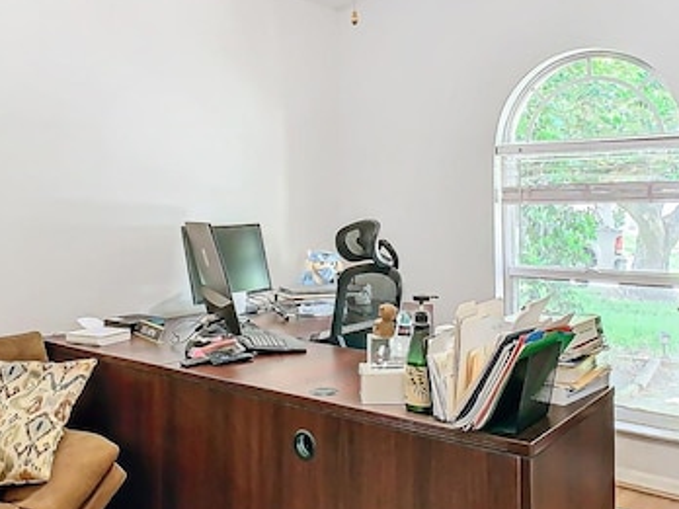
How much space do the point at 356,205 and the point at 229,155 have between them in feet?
3.15

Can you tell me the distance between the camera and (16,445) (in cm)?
220

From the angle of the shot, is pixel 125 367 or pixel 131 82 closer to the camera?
pixel 125 367

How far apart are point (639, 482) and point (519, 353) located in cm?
226

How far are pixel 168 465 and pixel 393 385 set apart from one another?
3.07 ft

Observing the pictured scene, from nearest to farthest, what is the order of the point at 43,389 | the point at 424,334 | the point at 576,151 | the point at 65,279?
the point at 424,334
the point at 43,389
the point at 65,279
the point at 576,151

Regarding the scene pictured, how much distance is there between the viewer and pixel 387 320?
207 centimetres

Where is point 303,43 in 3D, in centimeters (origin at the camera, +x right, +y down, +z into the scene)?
(-21, -124, 408)

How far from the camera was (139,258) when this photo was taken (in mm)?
3274

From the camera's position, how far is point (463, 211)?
12.6ft

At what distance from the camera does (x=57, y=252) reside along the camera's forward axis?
2.95 m

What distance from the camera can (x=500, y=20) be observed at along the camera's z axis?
3.63 metres

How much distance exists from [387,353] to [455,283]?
1950 millimetres

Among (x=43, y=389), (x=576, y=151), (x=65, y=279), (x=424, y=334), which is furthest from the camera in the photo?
(x=576, y=151)

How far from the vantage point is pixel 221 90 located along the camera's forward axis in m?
3.62

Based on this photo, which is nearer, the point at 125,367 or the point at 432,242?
the point at 125,367

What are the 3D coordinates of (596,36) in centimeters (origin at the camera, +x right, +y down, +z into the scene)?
(124, -106, 333)

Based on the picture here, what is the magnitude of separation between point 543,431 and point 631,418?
7.07 feet

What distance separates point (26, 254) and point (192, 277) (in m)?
0.69

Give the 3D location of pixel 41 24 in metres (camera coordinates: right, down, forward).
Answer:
(-1.22, -0.95, 2.86)

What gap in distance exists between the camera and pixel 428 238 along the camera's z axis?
13.1 feet

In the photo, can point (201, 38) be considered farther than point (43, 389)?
Yes

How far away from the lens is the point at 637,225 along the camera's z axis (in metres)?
3.41
